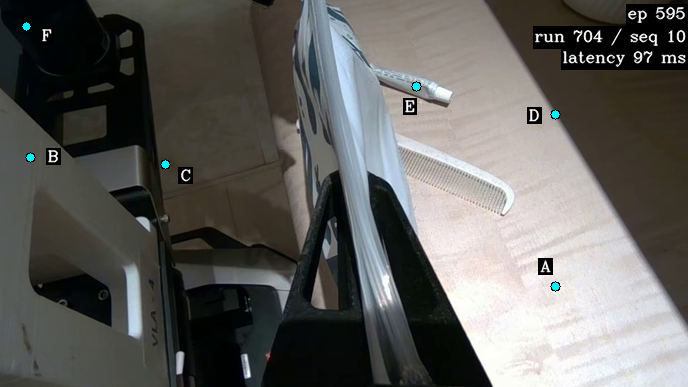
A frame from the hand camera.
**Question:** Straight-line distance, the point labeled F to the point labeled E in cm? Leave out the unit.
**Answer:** 39.9

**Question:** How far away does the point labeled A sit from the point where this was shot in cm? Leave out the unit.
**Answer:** 26.3

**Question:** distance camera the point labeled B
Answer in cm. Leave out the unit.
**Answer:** 21.6

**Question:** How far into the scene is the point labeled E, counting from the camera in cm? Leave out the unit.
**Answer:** 32.6

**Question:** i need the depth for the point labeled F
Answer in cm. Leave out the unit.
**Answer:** 41.2

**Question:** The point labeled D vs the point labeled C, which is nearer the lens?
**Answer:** point labeled D

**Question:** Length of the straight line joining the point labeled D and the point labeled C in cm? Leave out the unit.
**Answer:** 113.6

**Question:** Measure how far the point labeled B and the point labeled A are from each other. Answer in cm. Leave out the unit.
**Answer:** 31.1

